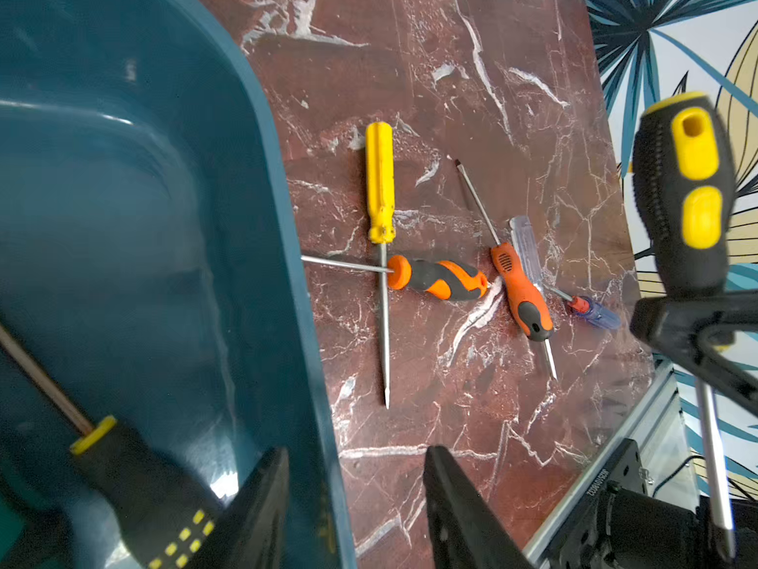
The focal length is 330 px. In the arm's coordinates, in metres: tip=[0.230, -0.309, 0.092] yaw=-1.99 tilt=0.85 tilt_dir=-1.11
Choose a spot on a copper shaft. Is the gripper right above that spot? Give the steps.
Copper shaft: at (40, 373)
Spot straight below the gripper: (332, 447)
Gap right in the picture ≈ -0.078 m
Gap up in the picture ≈ 0.022 m
Picture right, in the arm's axes = (cos(yaw), sin(yaw)) = (cos(-1.99), sin(-1.99)) = (-0.407, -0.913)
Picture up, in the arm's axes = (-sin(yaw), cos(yaw)) = (0.913, -0.407)
Move = gap right · picture right + gap up · picture up = -0.078 · (-0.407, -0.913) + 0.022 · (0.913, -0.407) = (0.052, 0.062) m
Target = tip + move = (0.230, -0.309) + (0.052, 0.062) = (0.282, -0.247) m
Length of the move = √(0.052² + 0.062²) = 0.081 m
Lined up (within 0.02 m)? 0.081 ≥ 0.02, so no
